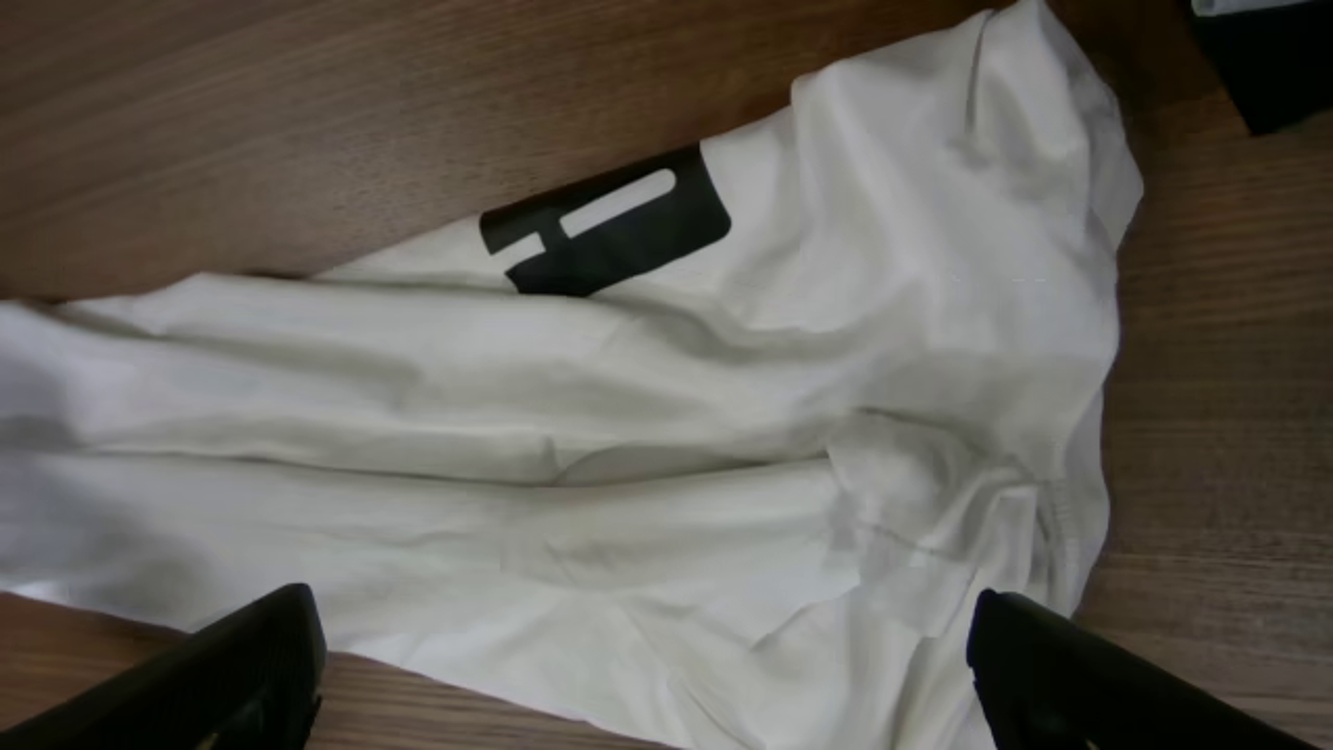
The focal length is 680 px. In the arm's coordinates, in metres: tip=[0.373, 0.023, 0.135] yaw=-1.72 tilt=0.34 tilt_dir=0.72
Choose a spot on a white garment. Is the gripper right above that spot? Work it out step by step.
White garment: pixel (650, 503)
Where the gripper would land: (765, 406)
Gap right in the picture ≈ -0.037 m
Gap up in the picture ≈ -0.036 m
Picture right, in the arm's axes = (cos(yaw), sin(yaw)) = (cos(-1.72), sin(-1.72)) = (-0.149, -0.989)
Picture up, in the arm's axes = (-sin(yaw), cos(yaw)) = (0.989, -0.149)
Move = gap right × picture right + gap up × picture up = -0.037 × (-0.149, -0.989) + (-0.036) × (0.989, -0.149) = (-0.030, 0.042) m
New position = tip + move = (0.373, 0.023) + (-0.030, 0.042) = (0.343, 0.065) m
Distance to move = √((-0.030)² + 0.042²) = 0.052 m
Lined up (within 0.02 m)? 0.052 ≥ 0.02, so no
